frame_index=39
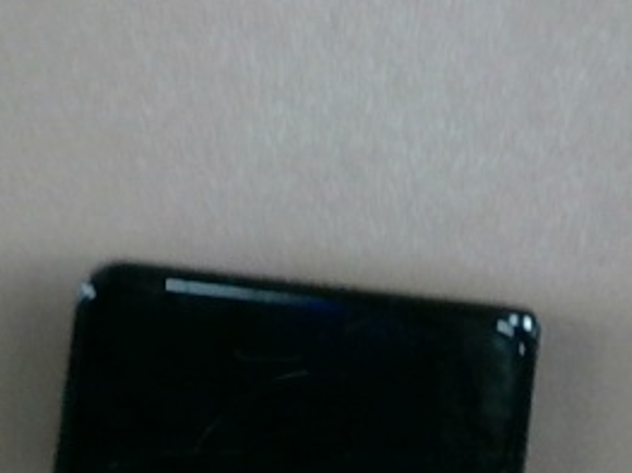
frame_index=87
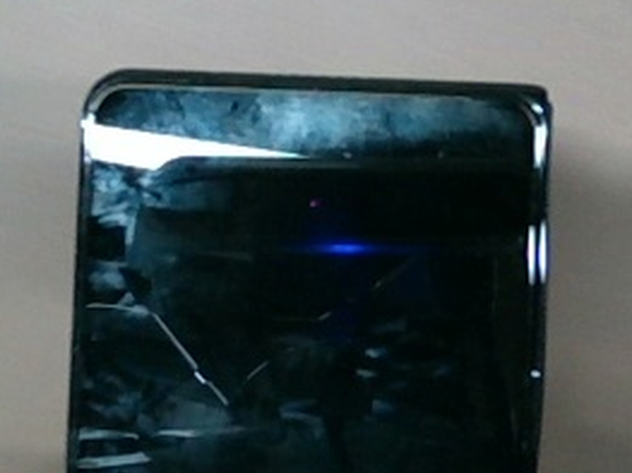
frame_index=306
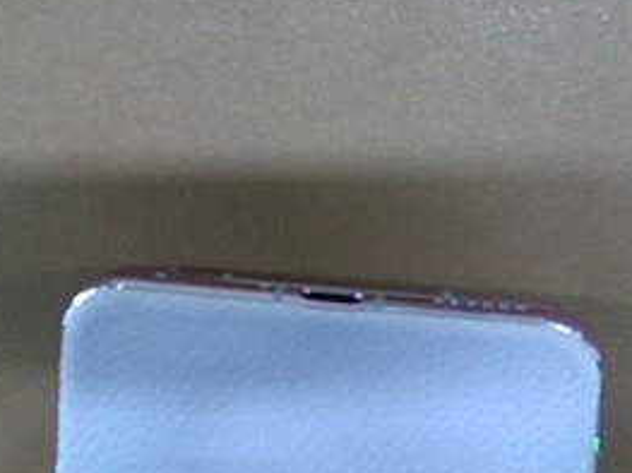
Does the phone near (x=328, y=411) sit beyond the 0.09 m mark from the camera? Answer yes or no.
yes

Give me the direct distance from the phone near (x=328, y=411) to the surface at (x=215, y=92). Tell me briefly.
~0.048 m

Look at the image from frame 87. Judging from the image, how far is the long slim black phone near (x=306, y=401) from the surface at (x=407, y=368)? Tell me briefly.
Approximately 0.015 m.

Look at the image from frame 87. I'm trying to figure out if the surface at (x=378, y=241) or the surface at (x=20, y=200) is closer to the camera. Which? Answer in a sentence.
That's the surface at (x=378, y=241).

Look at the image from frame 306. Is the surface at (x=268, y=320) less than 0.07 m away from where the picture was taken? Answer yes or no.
no

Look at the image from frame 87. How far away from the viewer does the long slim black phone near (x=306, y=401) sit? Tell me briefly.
About 0.134 m from the camera.

